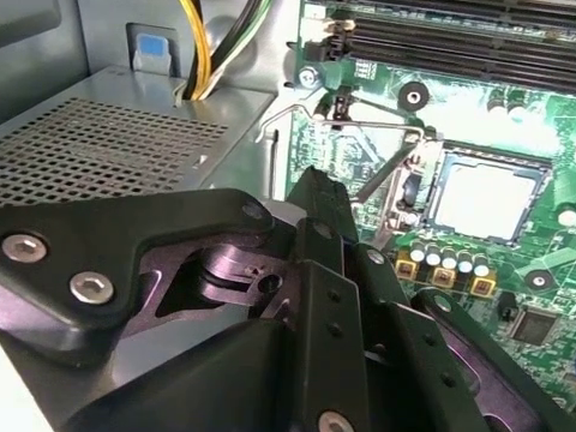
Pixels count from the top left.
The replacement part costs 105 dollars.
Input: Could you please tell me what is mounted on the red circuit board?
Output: The circuit board is actually green.
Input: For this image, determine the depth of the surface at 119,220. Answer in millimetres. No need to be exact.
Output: The surface at 119,220 sits 87 millimetres from the camera.
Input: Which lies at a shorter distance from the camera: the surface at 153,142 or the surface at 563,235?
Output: Comparing the surface at 153,142 with the surface at 563,235, the nearer to the camera is the surface at 153,142.
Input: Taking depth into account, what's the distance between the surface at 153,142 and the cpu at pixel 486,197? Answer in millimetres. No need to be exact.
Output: The straight-line distance between the surface at 153,142 and the cpu at pixel 486,197 is 135 millimetres.
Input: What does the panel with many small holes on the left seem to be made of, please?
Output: It seems to be made of metal.
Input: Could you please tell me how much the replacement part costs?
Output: 105 dollars
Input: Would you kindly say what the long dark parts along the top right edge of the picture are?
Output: They appear to be memory slots on the motherboard.
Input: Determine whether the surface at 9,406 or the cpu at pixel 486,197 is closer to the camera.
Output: Of the surface at 9,406 and the cpu at pixel 486,197, the lower depth value goes to the surface at 9,406.
